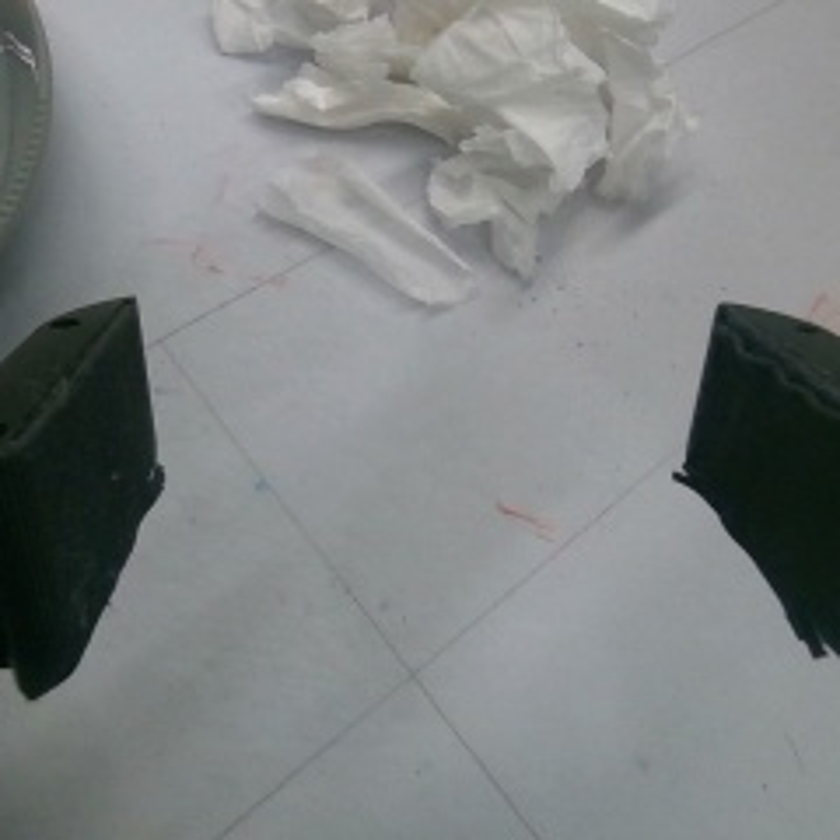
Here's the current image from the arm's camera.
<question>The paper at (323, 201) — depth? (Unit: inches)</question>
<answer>7.5 in.</answer>
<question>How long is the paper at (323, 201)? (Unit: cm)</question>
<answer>5.6 cm.</answer>
